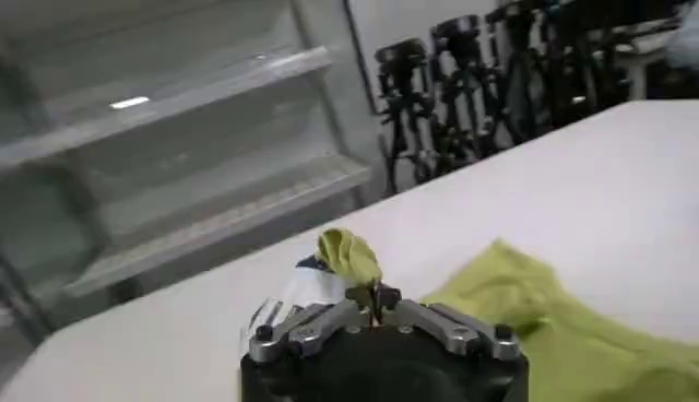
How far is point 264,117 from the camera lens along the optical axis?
4.343 feet

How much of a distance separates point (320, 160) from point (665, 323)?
3.912 feet

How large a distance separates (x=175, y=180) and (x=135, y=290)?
0.419m

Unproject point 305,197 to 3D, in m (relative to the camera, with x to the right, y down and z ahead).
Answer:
(-0.134, -0.025, 1.067)

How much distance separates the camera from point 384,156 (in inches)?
39.69

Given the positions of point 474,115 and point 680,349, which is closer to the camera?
point 680,349

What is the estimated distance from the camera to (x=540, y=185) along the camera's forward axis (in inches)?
21.09

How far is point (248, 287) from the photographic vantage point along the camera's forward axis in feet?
1.684

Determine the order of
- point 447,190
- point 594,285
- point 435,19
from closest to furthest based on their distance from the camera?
point 594,285 → point 447,190 → point 435,19

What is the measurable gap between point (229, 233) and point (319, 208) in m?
0.475

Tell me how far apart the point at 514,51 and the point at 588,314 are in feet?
4.502

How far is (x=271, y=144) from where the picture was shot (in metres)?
1.353

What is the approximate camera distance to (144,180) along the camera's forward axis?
49.40 inches

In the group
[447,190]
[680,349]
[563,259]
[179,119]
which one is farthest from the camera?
[179,119]

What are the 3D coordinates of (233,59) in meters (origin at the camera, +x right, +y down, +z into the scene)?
(-0.422, -0.525, 1.291)

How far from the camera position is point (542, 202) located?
0.485 metres

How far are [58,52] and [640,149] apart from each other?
1527mm

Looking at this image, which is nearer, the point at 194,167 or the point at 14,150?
the point at 14,150

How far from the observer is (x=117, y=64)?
1.180 metres

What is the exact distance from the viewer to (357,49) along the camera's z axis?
3.008 ft

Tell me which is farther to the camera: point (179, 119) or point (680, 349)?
point (179, 119)

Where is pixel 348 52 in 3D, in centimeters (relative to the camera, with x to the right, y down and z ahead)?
(-0.5, -40.7, 95.9)

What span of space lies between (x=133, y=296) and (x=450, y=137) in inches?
50.18
